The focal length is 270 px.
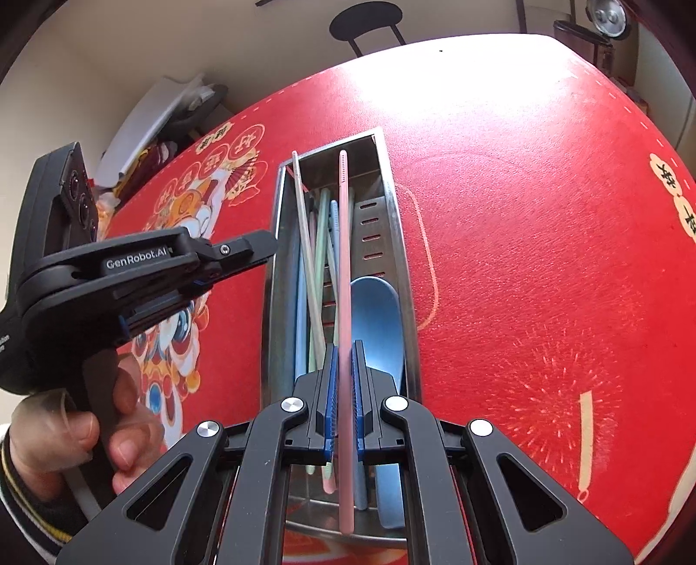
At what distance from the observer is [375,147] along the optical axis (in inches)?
7.90

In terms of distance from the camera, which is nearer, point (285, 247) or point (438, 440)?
point (438, 440)

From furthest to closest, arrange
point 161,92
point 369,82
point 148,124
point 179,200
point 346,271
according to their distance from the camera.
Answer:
point 161,92 > point 148,124 > point 179,200 > point 369,82 > point 346,271

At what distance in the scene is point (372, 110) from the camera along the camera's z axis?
10.44 inches

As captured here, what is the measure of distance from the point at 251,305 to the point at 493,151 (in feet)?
0.85

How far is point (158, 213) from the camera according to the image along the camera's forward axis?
41.3cm

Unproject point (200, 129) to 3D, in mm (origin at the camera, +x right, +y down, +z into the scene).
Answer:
(-624, -701, 910)

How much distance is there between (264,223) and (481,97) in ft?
0.92

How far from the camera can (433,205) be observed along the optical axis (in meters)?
0.19

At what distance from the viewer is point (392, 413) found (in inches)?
2.92

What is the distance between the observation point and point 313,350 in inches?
7.20

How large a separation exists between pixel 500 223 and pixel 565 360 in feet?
0.35

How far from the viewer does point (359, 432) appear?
7.3 centimetres

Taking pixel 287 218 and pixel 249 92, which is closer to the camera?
pixel 287 218

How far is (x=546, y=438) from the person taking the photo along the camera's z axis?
0.11 meters

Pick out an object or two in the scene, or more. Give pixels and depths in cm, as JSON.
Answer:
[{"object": "blue spoon", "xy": [376, 312], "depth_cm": 15.1}, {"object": "red printed tablecloth", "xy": [522, 217], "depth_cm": 16.2}, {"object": "cream chopstick", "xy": [304, 243], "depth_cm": 20.5}, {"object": "pink chopstick", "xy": [344, 243], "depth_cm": 14.2}, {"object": "open steel utensil box", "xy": [388, 182], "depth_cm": 16.7}]

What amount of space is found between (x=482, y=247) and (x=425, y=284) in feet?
0.16

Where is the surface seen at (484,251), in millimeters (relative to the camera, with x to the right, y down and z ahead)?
(98, -26, 167)
